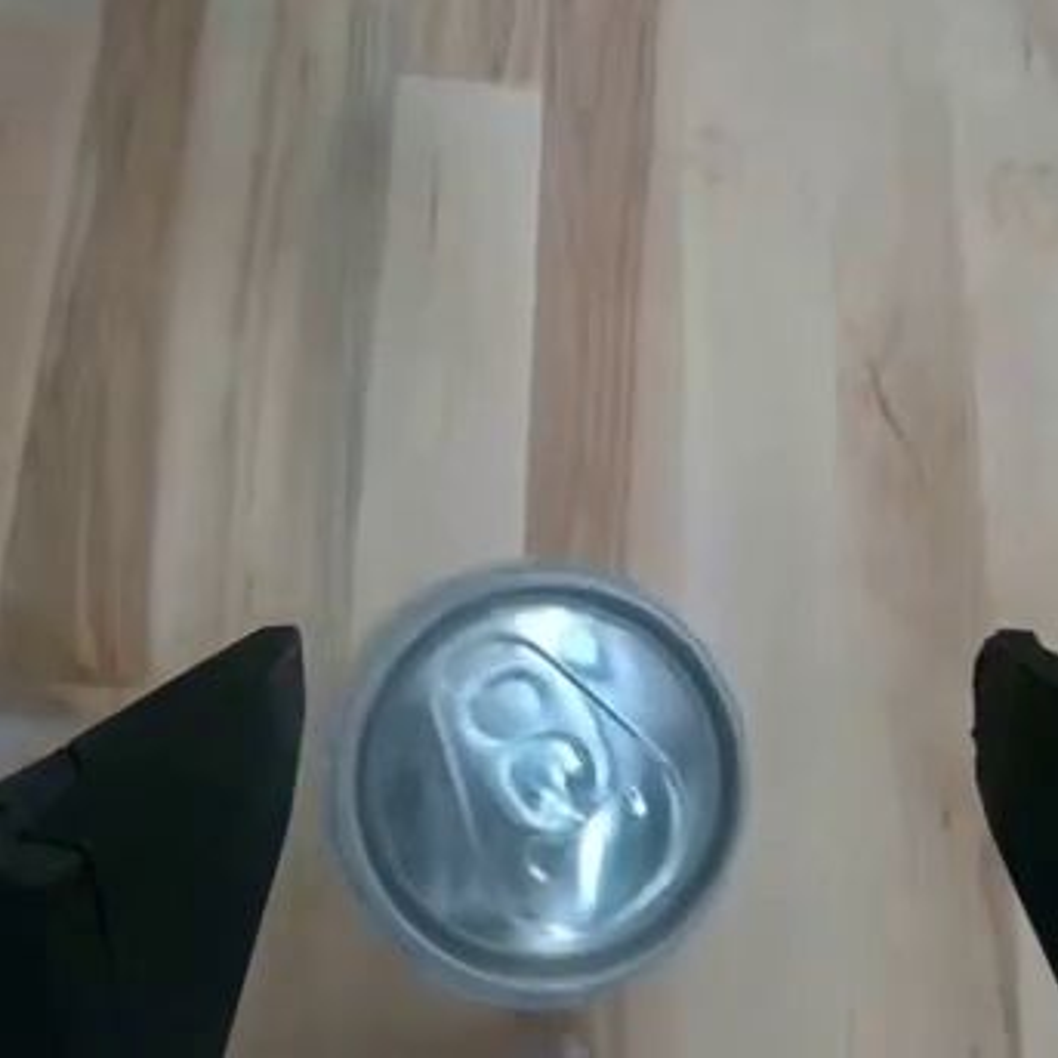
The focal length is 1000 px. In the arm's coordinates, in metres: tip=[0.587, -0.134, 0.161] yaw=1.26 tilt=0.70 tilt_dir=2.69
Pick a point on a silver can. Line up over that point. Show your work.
Silver can: at (544, 738)
Spot straight below the gripper: (616, 700)
Gap right in the image ≈ -0.009 m
Gap up in the image ≈ -0.005 m
Image right, in the arm's axes = (cos(yaw), sin(yaw)) = (cos(1.26), sin(1.26)) = (0.306, 0.952)
Image up, in the arm's axes = (-sin(yaw), cos(yaw)) = (-0.952, 0.306)
Move = gap right × image right + gap up × image up = -0.009 × (0.306, 0.952) + (-0.005) × (-0.952, 0.306) = (0.002, -0.010) m
Goal = tip + move = (0.587, -0.134) + (0.002, -0.010) = (0.589, -0.144) m
Distance to move = √(0.002² + (-0.010)²) = 0.010 m
Already lined up (within 0.02 m)? 0.010 < 0.02, so yes
